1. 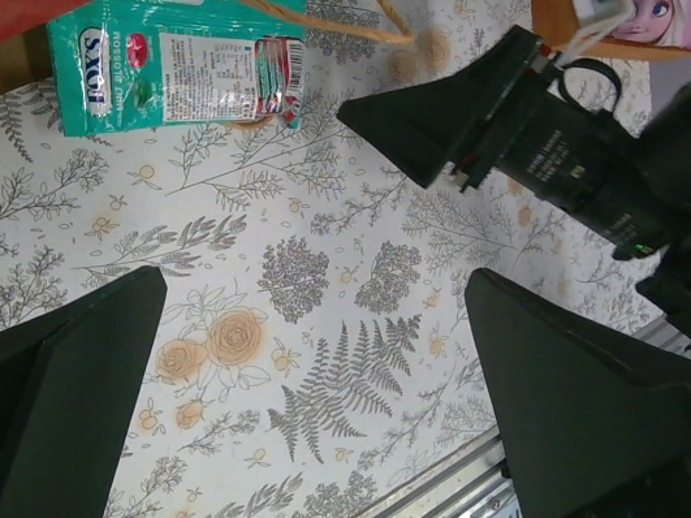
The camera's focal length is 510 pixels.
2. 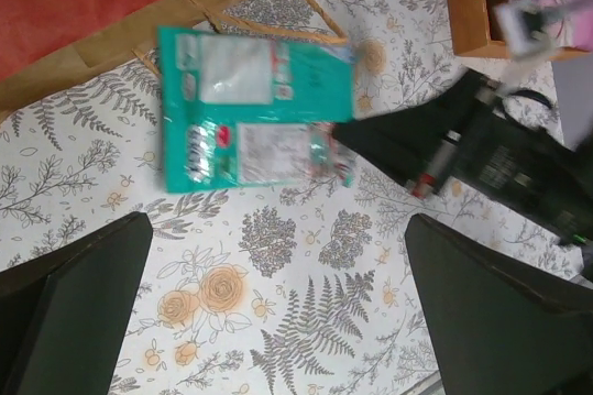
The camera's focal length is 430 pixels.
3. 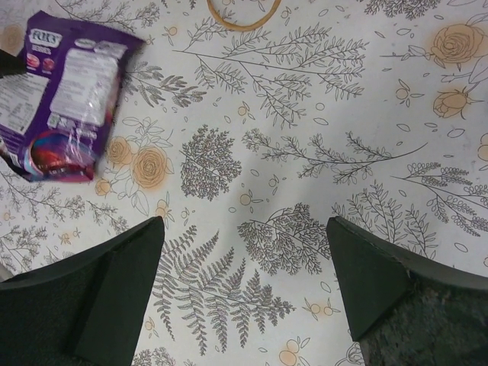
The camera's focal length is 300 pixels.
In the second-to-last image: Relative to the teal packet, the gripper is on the right.
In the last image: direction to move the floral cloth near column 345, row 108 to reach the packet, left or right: left
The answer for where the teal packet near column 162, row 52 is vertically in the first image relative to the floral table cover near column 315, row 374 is up.
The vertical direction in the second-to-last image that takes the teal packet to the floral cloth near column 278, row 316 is down.
